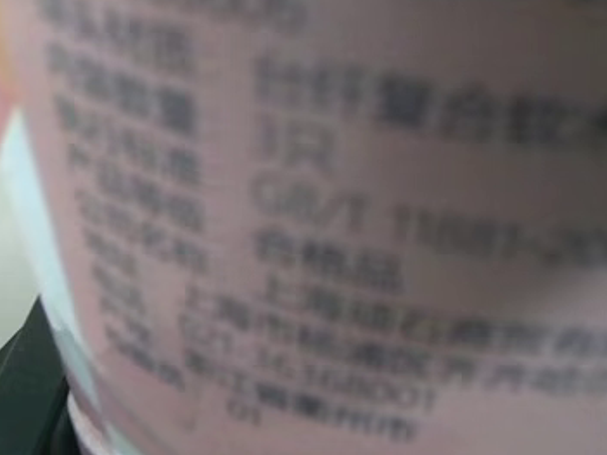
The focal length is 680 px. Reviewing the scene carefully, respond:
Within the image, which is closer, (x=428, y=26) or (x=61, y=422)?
(x=428, y=26)

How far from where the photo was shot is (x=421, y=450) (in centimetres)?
5.5

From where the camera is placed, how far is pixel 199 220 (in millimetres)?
48

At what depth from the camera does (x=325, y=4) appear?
0.039m

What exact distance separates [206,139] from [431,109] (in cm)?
1.5

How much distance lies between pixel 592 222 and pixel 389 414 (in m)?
0.021

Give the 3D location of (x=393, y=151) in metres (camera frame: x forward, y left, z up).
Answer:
(0.043, -0.006, 0.005)

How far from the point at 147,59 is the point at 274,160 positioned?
0.034ft

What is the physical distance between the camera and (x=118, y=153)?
48 millimetres

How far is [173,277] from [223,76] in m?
0.016

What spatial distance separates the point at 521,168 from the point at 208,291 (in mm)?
24

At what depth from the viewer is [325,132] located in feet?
0.141

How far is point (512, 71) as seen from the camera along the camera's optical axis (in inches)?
1.57

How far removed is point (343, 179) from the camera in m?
0.044

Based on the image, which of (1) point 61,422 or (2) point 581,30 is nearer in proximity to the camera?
(2) point 581,30

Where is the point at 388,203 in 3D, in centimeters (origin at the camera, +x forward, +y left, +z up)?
(4.4, -0.6, 0.2)

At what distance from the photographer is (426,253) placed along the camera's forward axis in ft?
0.150

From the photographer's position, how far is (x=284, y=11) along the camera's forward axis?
40 millimetres

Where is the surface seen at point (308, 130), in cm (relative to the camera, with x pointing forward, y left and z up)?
(4.3, 0.0, 0.6)
